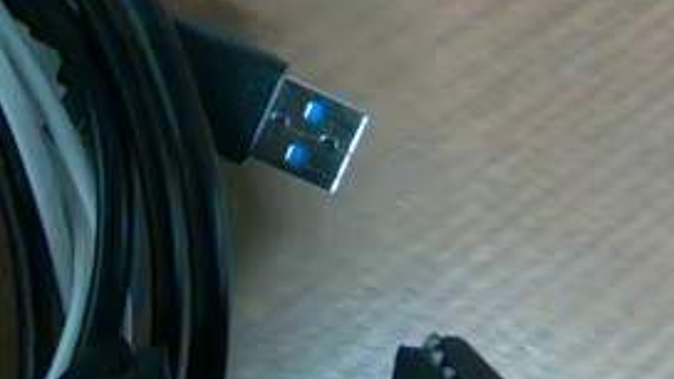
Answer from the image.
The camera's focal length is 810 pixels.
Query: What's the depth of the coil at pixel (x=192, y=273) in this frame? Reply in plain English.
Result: About 4.1 inches.
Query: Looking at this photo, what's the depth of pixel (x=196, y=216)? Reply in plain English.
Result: Somewhere near 4.1 inches.
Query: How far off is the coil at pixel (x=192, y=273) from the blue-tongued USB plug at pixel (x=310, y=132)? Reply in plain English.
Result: They're about 1.1 inches apart.
